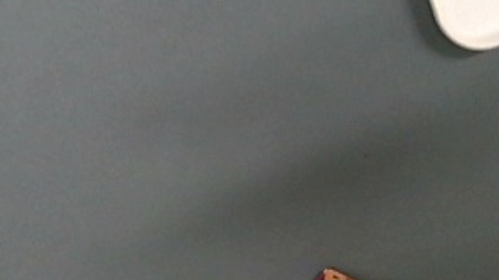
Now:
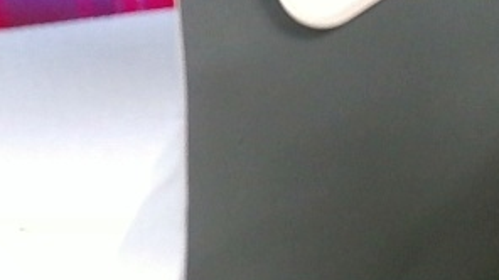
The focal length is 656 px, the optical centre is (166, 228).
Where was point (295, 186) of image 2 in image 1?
[412, 212]
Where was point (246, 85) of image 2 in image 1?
[383, 103]
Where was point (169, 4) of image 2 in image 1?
moved
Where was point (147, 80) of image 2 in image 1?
moved
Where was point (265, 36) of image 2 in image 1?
[412, 55]
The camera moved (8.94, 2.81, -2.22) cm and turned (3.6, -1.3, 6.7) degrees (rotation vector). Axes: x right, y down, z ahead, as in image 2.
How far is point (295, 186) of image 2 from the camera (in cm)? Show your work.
Same point in image 1: (412, 212)
Lens distortion: small
With the camera's turn undone = (412, 212) rotated by (-3.6, 1.3, -6.7) degrees = (428, 223)
Shift in x = 428 - 295 = 133 px
Pixels from centre = 428 - 166 = 262 px
Depth = (focal length · move right - pixels from centre · move ahead) / shift = (656 · 8.94 - 262 · (-2.22)) / 133 = (5864.64 - (-581.64)) / 133 = 6446.28 / 133 = 48.5 cm
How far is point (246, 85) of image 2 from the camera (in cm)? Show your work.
Same point in image 1: (383, 103)
Lens distortion: small
With the camera's turn undone = (383, 103) rotated by (-3.6, 1.3, -6.7) degrees = (383, 119)
Shift in x = 383 - 246 = 137 px
Pixels from centre = 383 - 166 = 217 px
Depth = (focal length · move right - pixels from centre · move ahead) / shift = (656 · 8.94 - 217 · (-2.22)) / 137 = (5864.64 - (-481.74)) / 137 = 6346.38 / 137 = 46.3 cm
